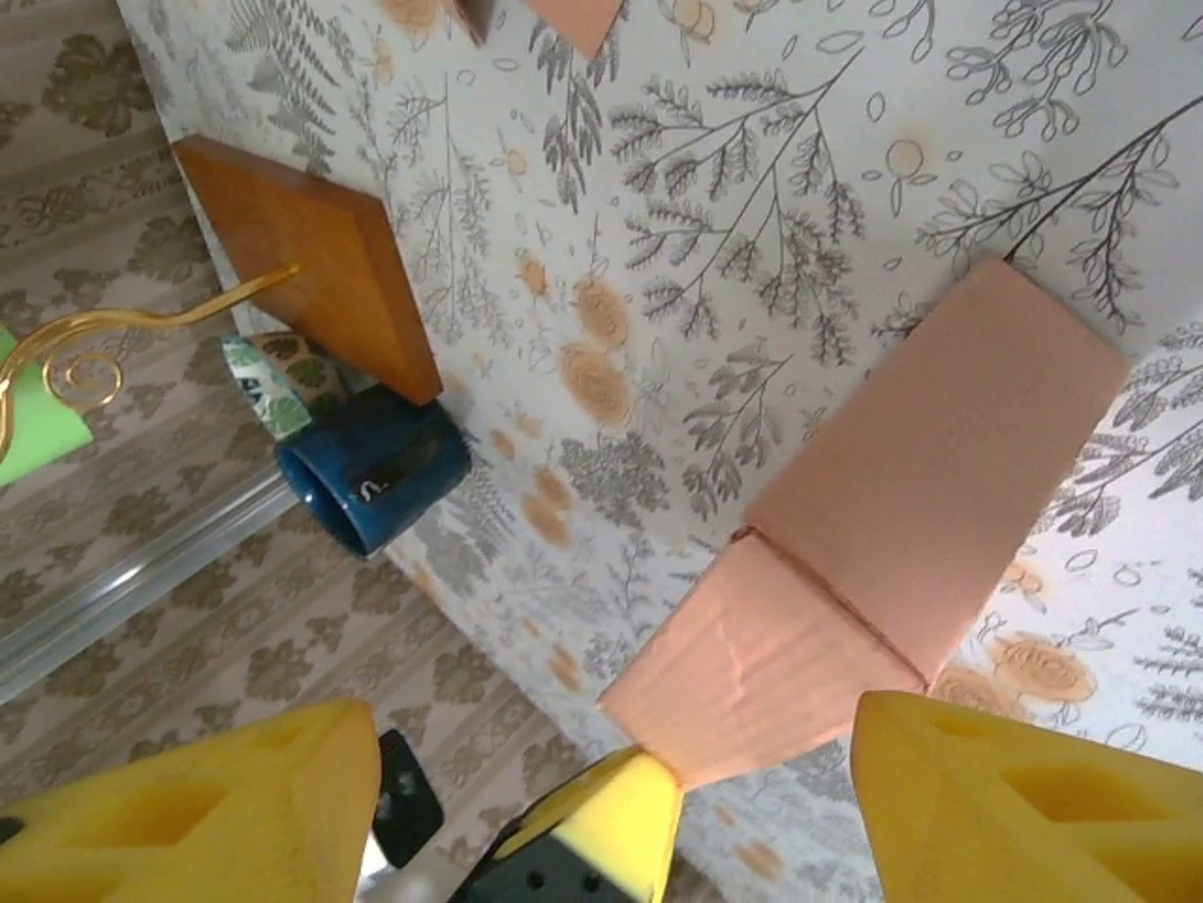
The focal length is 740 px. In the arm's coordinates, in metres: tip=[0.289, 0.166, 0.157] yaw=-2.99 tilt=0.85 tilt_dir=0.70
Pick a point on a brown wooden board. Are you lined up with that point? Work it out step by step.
Brown wooden board: pixel (311, 264)
Where the gripper would land if it went straight down: (1063, 255)
Error right in the image: about -0.348 m
Error up in the image: about -0.144 m
Image right, in the arm's axes = (cos(yaw), sin(yaw)) = (cos(-2.99), sin(-2.99)) = (-0.989, -0.151)
Image up, in the arm's axes = (-sin(yaw), cos(yaw)) = (0.151, -0.989)
Move = error right * image right + error up * image up = -0.348 * (-0.989, -0.151) + (-0.144) * (0.151, -0.989) = (0.322, 0.195) m
New position = tip + move = (0.289, 0.166) + (0.322, 0.195) = (0.611, 0.361) m
Distance to move = sqrt(0.322^2 + 0.195^2) = 0.376 m
Lined up (within 0.02 m)? 0.376 >= 0.02, so no
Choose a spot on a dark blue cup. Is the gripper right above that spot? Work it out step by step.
Dark blue cup: pixel (376, 471)
Where the gripper would land if it went straight down: (1063, 255)
Error right in the image: about -0.254 m
Error up in the image: about -0.216 m
Image right, in the arm's axes = (cos(yaw), sin(yaw)) = (cos(-2.99), sin(-2.99)) = (-0.989, -0.151)
Image up, in the arm's axes = (-sin(yaw), cos(yaw)) = (0.151, -0.989)
Move = error right * image right + error up * image up = -0.254 * (-0.989, -0.151) + (-0.216) * (0.151, -0.989) = (0.219, 0.252) m
New position = tip + move = (0.289, 0.166) + (0.219, 0.252) = (0.508, 0.418) m
Distance to move = sqrt(0.219^2 + 0.252^2) = 0.334 m
Lined up (within 0.02 m)? 0.334 >= 0.02, so no
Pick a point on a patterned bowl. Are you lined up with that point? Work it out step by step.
Patterned bowl: pixel (282, 367)
Where the gripper would land if it went straight down: (1063, 255)
Error right in the image: about -0.377 m
Error up in the image: about -0.221 m
Image right, in the arm's axes = (cos(yaw), sin(yaw)) = (cos(-2.99), sin(-2.99)) = (-0.989, -0.151)
Image up, in the arm's axes = (-sin(yaw), cos(yaw)) = (0.151, -0.989)
Move = error right * image right + error up * image up = -0.377 * (-0.989, -0.151) + (-0.221) * (0.151, -0.989) = (0.339, 0.275) m
New position = tip + move = (0.289, 0.166) + (0.339, 0.275) = (0.628, 0.441) m
Distance to move = sqrt(0.339^2 + 0.275^2) = 0.437 m
Lined up (within 0.02 m)? 0.437 >= 0.02, so no
